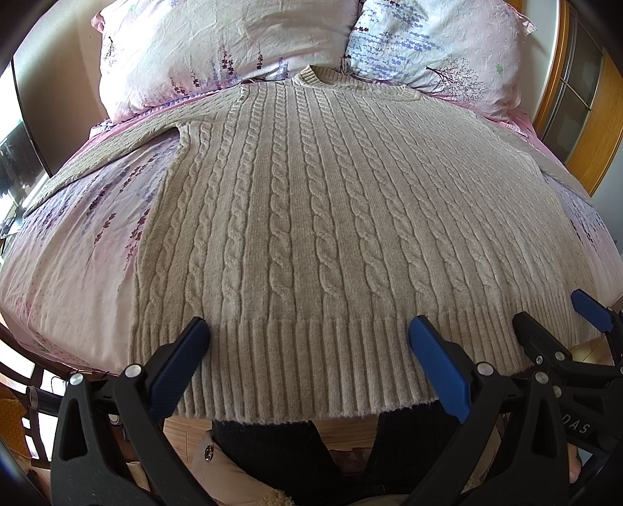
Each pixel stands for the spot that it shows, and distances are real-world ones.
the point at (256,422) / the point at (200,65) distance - 47cm
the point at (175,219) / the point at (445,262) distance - 18cm
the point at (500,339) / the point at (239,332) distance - 14cm
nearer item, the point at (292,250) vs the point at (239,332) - the point at (239,332)
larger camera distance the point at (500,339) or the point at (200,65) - the point at (200,65)
